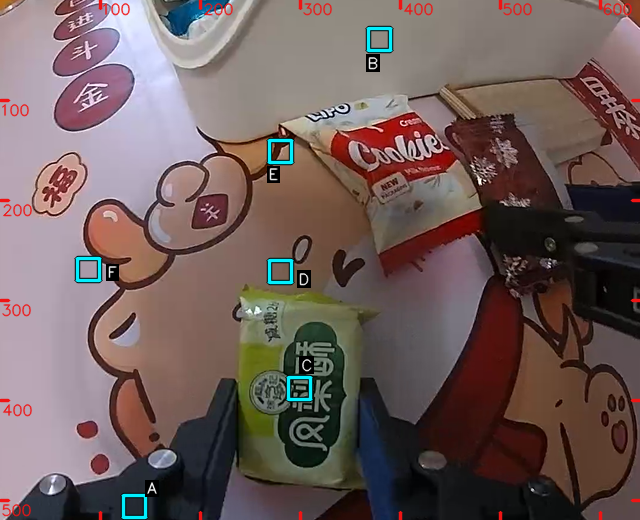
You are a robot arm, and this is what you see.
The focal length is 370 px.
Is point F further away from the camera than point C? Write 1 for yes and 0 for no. 1
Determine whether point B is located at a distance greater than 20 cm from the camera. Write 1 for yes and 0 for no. 0
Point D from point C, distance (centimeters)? 5.0
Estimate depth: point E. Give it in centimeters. 16.5
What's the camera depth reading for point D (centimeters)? 14.3
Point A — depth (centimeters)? 5.4
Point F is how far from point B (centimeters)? 15.4
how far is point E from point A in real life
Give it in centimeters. 14.9
